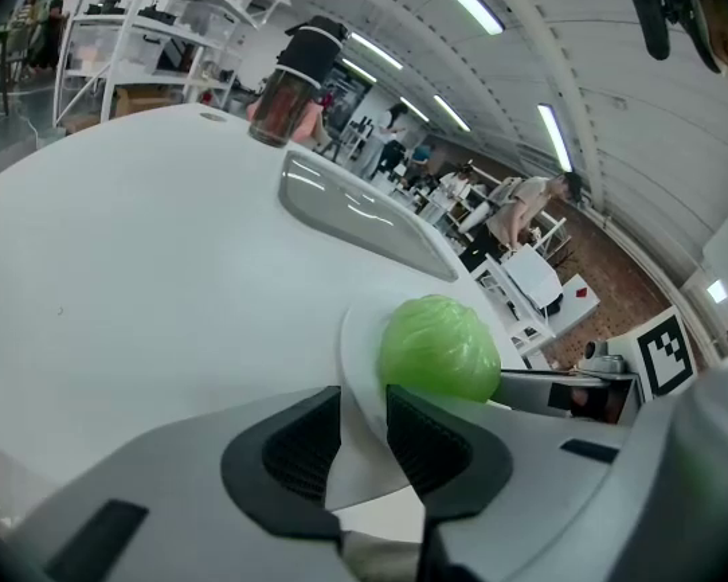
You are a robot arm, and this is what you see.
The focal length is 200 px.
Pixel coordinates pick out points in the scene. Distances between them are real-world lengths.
The straight-line distance between the point at (357, 217) and the point at (439, 209) is 3.41 meters.
Looking through the camera, the point at (507, 116) is about 2.56 meters away.
The camera depth at the point at (403, 323) is 0.13 meters.
Weighing the point at (426, 214) against the point at (321, 125) for camera distance, the nearer is the point at (321, 125).
The estimated depth of the point at (357, 217) from the camera is 0.31 meters.
